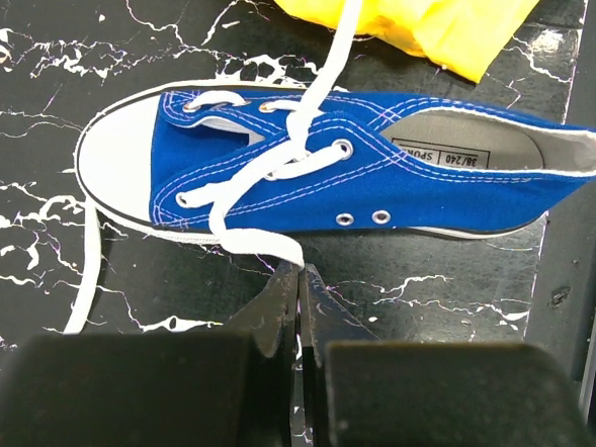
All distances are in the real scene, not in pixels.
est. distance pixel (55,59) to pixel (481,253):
12 inches
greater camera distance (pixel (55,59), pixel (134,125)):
pixel (55,59)
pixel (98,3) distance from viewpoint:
10 inches
